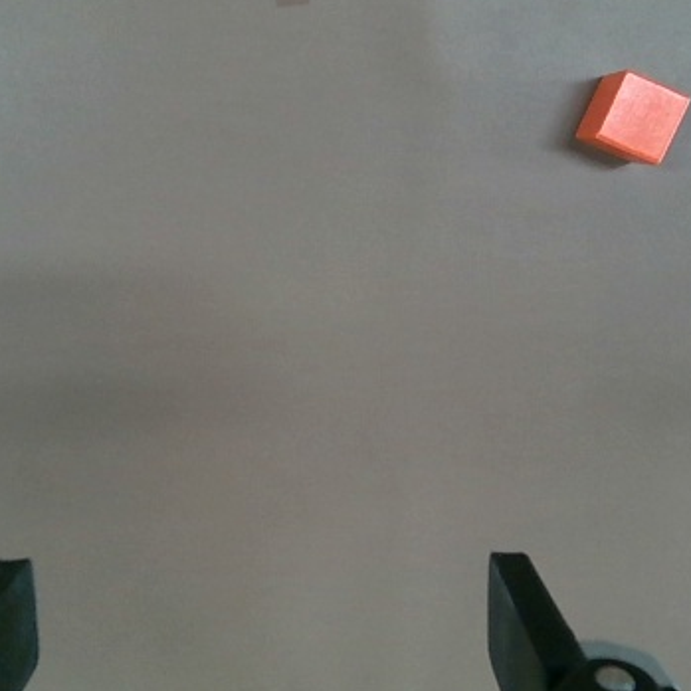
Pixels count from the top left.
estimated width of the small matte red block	5.9 cm.
